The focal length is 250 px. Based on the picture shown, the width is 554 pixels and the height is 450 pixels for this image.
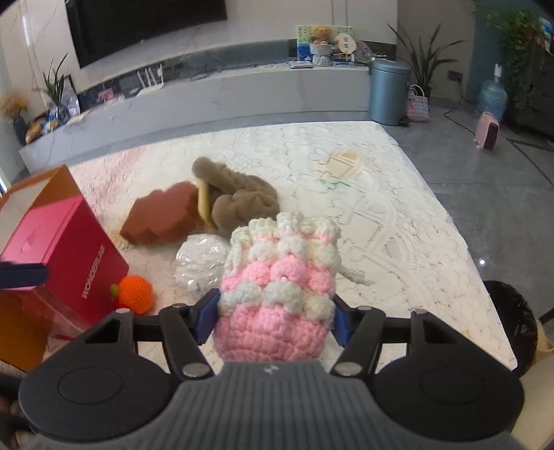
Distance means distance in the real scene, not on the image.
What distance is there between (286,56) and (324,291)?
1.861m

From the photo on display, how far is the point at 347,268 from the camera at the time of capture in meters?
0.266

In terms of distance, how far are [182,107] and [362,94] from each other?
1.170 m

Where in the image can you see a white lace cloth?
[364, 208]

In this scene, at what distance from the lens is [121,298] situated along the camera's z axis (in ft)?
0.735

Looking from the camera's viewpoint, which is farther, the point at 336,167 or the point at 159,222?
the point at 336,167

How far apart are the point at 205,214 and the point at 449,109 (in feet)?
7.497

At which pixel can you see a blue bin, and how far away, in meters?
(388,92), 1.241 meters

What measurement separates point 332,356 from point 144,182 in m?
0.407

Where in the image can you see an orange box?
(21, 332)

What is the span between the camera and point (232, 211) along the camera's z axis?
0.817ft

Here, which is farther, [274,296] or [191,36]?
[191,36]

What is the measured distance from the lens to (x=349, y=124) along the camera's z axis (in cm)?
50.6

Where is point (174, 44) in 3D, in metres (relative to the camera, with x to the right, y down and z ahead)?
(-0.684, -1.302, 1.329)

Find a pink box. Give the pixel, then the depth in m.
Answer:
(66, 249), 0.177 m

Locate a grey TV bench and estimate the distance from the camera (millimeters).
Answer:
(208, 100), 1468 millimeters

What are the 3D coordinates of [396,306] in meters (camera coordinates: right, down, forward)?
(0.121, 0.071, 0.231)

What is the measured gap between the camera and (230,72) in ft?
4.732

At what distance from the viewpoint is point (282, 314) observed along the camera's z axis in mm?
98

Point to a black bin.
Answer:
[512,322]

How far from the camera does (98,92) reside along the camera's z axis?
4.877 feet

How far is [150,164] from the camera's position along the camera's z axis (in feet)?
1.511

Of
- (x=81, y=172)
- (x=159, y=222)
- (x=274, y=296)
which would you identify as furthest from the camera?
(x=81, y=172)
